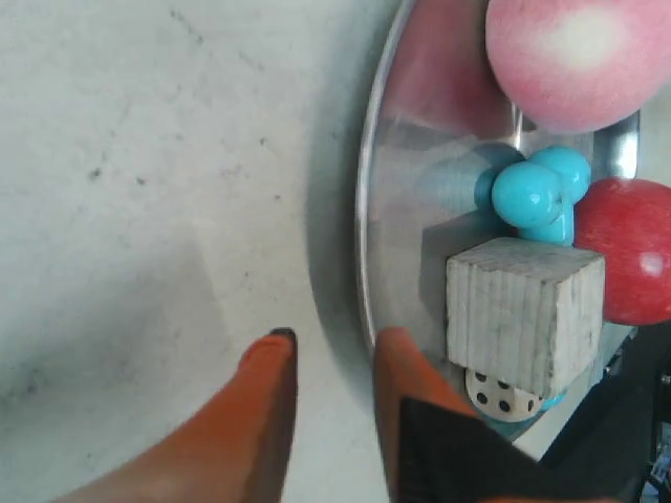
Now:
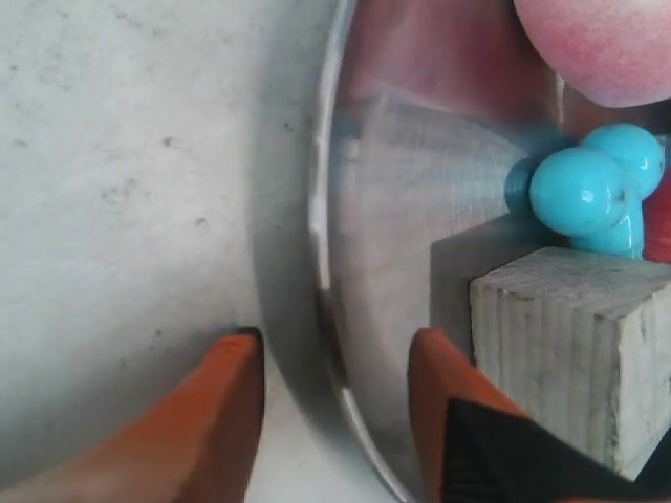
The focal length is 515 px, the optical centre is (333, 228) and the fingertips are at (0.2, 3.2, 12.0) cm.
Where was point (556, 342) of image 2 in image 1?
[511, 302]
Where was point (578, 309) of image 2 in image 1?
[528, 277]
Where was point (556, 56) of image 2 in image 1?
[517, 97]
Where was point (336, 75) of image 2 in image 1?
[379, 102]
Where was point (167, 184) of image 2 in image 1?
[259, 170]
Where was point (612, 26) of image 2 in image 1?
[557, 81]
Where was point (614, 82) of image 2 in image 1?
[557, 118]
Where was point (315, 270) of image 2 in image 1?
[354, 237]
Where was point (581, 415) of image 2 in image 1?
[528, 355]
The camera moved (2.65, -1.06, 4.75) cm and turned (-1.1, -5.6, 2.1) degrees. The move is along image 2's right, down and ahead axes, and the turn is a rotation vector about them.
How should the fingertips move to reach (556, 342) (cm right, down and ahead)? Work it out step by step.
In image 1: (511, 302)
Lens distortion: small
With the camera's turn undone = (511, 302) rotated by (1.1, 5.6, -2.1) degrees = (572, 287)
Shift in y = 287 − 342 = -55 px
Pixels from centre = 287 − 228 = 59 px
Depth = (focal length × move down − pixels from centre × move ahead) / shift = (515 × (-1.06) − 59 × 4.75) / (-55) = (-545.9 − 280.25) / (-55) = -826.15 / (-55) = 15.0 cm
Right of the camera = (x − centre x) × depth / focal length = (556 − 333) × 15.0 / 515 = 6.5 cm
Down from the camera = (y − centre y) × depth / focal length = (342 − 228) × 15.0 / 515 = 3.3 cm
Offset = (right, down, depth) − fingertips = (6.5, 3.3, 15.0) − (0.2, 3.2, 12.0) = (6.3, 0.1, 3.0) cm
Is that point where the fingertips would close? no
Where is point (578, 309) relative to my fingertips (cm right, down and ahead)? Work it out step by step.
In image 1: (528, 277)
Lens distortion: small
With the camera's turn undone = (528, 277) rotated by (1.1, 5.6, -2.1) degrees = (589, 261)
Shift in y = 261 − 309 = -48 px
Pixels from centre = 261 − 228 = 33 px
Depth = (focal length × move down − pixels from centre × move ahead) / shift = (515 × (-1.06) − 33 × 4.75) / (-48) = (-545.9 − 156.75) / (-48) = -702.65 / (-48) = 14.6 cm
Right of the camera = (x − centre x) × depth / focal length = (578 − 333) × 14.6 / 515 = 6.9 cm
Down from the camera = (y − centre y) × depth / focal length = (309 − 228) × 14.6 / 515 = 2.3 cm
Offset = (right, down, depth) − fingertips = (6.9, 2.3, 14.6) − (0.2, 3.2, 12.0) = (6.7, -0.9, 2.6) cm
Is that point where the fingertips would close? no
